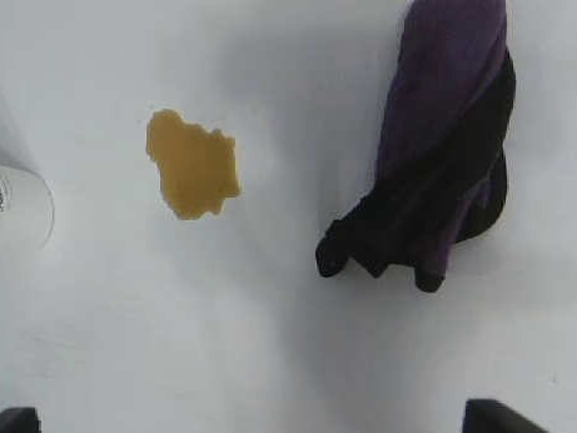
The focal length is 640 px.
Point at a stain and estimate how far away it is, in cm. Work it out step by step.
Location: (194, 159)
Edges: (188, 124), (198, 218)
Span in the image = sqrt((198 - 188)**2 + (218 - 124)**2) = 95 px
Physical span ~ 5.3 cm
Depth = focal length * physical span / span in the image = 640 * 5.3 / 95 = 35.7 cm
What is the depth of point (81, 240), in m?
0.417
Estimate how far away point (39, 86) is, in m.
0.428
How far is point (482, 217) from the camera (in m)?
0.262
